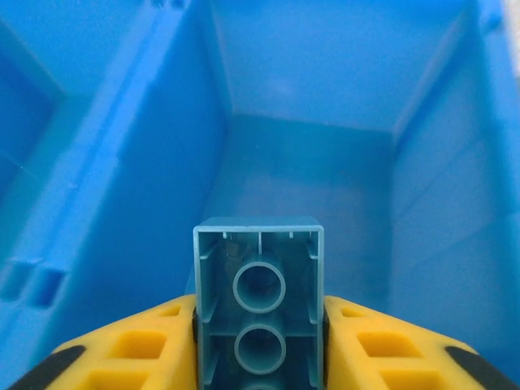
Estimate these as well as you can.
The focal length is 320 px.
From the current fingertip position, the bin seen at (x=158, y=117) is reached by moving 0.046 m to the left, 0.042 m up and 0.069 m forward.
